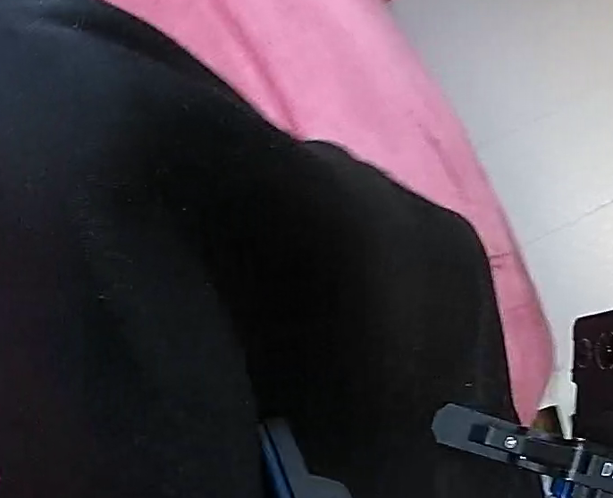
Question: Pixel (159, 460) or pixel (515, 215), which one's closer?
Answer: Pixel (159, 460) is closer to the camera.

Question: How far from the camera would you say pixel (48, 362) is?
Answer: 0.078 metres or so.

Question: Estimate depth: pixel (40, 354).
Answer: Approximately 0.078 metres.

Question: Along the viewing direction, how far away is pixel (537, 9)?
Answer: It's roughly 1.908 metres from the lens.

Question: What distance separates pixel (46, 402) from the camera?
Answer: 0.077 metres, roughly.

